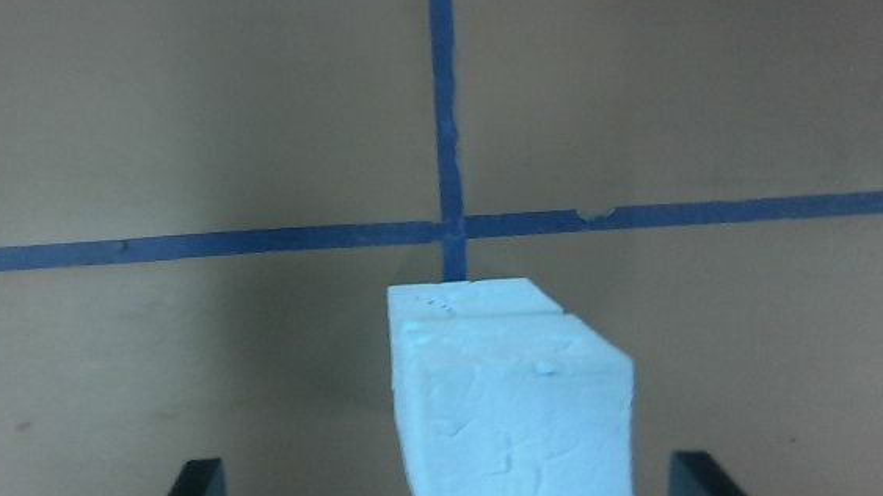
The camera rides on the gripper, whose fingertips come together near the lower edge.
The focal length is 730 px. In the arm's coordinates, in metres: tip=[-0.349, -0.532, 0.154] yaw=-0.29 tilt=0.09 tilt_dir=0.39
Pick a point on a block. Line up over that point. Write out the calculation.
Block: pixel (512, 393)
Spot straight below the gripper: (422, 414)
Error right in the image ≈ 0.025 m
Error up in the image ≈ 0.005 m
Image right, in the arm's axes = (cos(yaw), sin(yaw)) = (cos(-0.29), sin(-0.29)) = (0.958, -0.286)
Image up, in the arm's axes = (-sin(yaw), cos(yaw)) = (0.286, 0.958)
Move = error right · image right + error up · image up = 0.025 · (0.958, -0.286) + 0.005 · (0.286, 0.958) = (0.025, -0.002) m
New position = tip + move = (-0.349, -0.532) + (0.025, -0.002) = (-0.324, -0.534) m
Distance to move = √(0.025² + (-0.002)²) = 0.025 m
Lined up already (within 0.02 m)? 0.025 ≥ 0.02, so no
